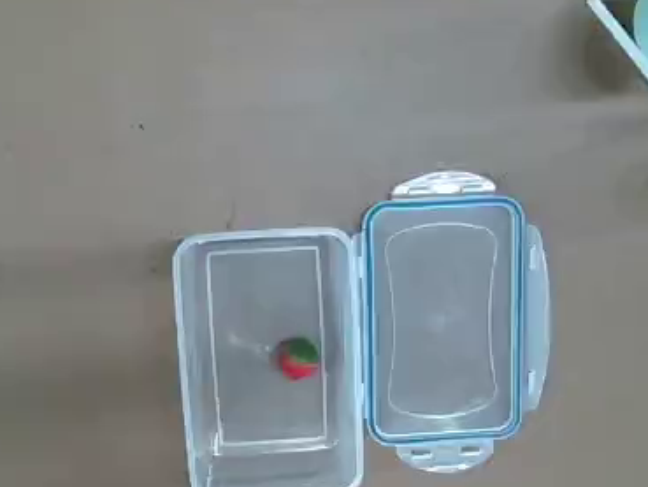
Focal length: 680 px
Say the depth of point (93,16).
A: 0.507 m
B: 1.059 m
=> A: 0.507 m
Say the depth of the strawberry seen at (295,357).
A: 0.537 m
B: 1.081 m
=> A: 0.537 m
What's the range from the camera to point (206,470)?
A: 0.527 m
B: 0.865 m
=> A: 0.527 m
